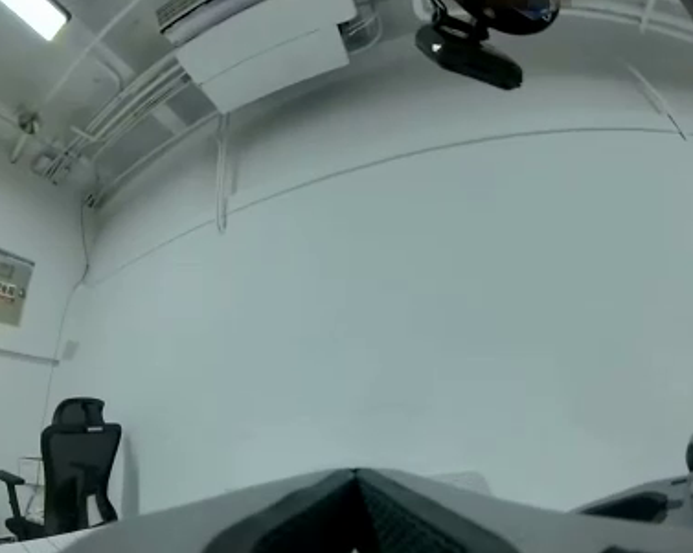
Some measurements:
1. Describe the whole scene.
A tall, pale wall fills most of the view, with pipes, a white boxy unit and a bright light overhead. A black office chair stands at the lower left, and a grey panel is mounted on the wall above it. Dark gripper parts poke up at the bottom edge, and a black device hangs into view at the top.
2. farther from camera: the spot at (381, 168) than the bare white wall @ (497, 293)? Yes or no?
yes
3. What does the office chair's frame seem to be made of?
The chair's frame looks like it is made of plastic.
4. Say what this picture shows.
It is a wide-angle view of a room with a large, plain white wall, pipes running near the ceiling and an office chair in the lower left.
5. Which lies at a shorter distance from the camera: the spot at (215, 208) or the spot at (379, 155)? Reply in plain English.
The nearer to the camera, of the spot at (215, 208) and the spot at (379, 155), is the spot at (379, 155).
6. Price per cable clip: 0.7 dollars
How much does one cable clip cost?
One cable clip costs 0.7 dollars.
